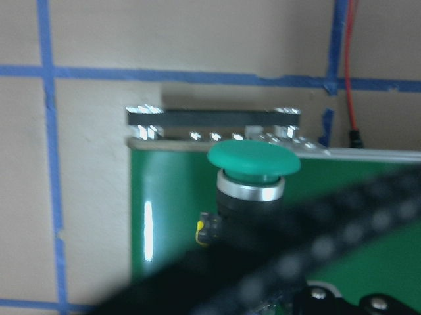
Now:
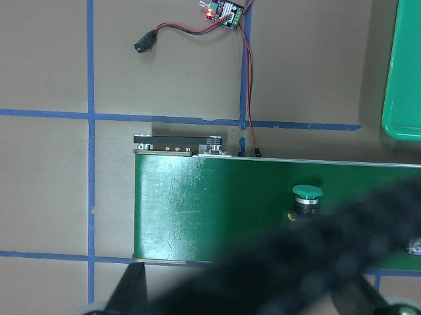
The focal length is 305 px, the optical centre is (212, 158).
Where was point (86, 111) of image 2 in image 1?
[38, 62]
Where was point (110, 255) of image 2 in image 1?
[94, 304]
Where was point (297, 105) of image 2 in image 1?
out of view
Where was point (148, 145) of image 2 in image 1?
[156, 130]
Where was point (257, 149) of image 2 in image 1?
[355, 133]
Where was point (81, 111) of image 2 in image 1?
[28, 63]
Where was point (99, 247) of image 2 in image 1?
[74, 291]
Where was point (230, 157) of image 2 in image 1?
[326, 155]
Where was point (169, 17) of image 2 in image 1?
out of view
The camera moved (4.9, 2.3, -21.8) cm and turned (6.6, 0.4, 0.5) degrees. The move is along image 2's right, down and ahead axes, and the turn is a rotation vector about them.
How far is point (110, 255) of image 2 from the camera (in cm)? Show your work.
In image 1: (94, 304)
Lens distortion: small
With the camera's turn undone = (94, 304) rotated by (-6.6, -0.4, -0.5) degrees = (85, 352)
Parallax in y = 352 − 255 = 97 px
Pixels from centre = 352 − 158 = 194 px
Depth = (focal length × move down − pixels from centre × move ahead) ÷ parallax = (305 × 2.3 − 194 × (-21.8)) ÷ 97 = (701.5 − (-4229.2)) ÷ 97 = 4930.7 ÷ 97 = 50.8 cm
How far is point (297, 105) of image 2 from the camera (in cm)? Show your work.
In image 1: out of view, so can't triangulate
Depth ≈ 47.5 cm
